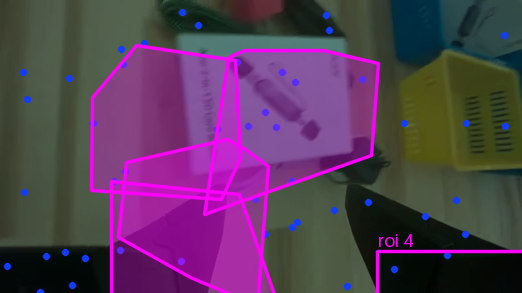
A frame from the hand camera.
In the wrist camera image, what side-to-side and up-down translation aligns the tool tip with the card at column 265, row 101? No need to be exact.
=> Left by 1 cm, up by 2 cm.
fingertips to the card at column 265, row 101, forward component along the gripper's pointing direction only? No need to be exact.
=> 8 cm.
